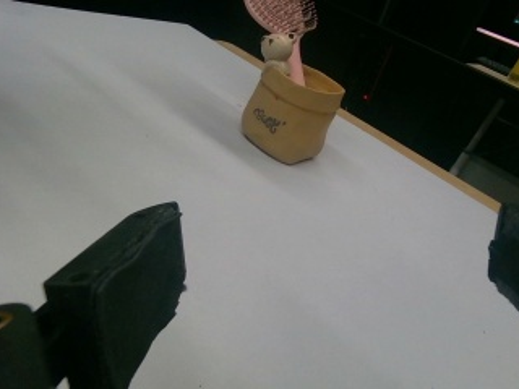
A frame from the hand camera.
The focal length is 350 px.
Can the hand, opened 4.4 cm, get around the tan pouch located at (x=289, y=111)?
A: No B: Yes
A
If I'm looking through this camera, how far away is the pink hairbrush located at (x=287, y=17)?
A: 54.5 cm B: 34.3 cm
B
how far away is the pink hairbrush located at (x=287, y=17) from the tan pouch located at (x=289, y=111)
A: 15.9 cm B: 23.8 cm C: 7.0 cm D: 10.6 cm
D
